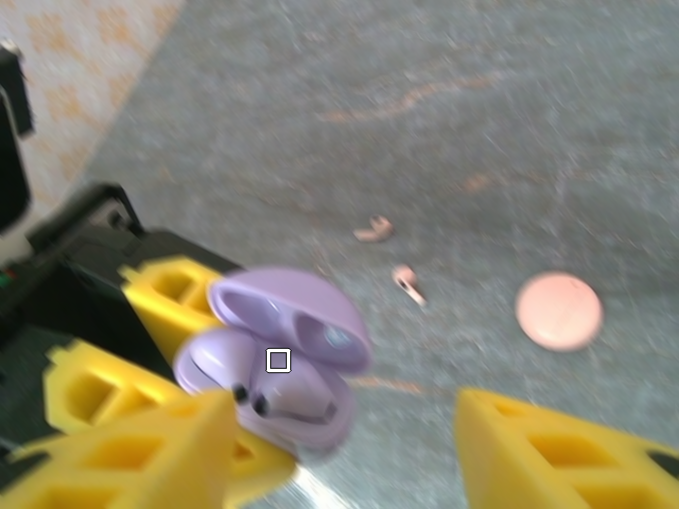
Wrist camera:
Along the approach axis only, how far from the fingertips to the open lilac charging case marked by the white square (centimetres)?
1.7 centimetres
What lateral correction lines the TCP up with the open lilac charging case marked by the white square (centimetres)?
left by 1.8 centimetres
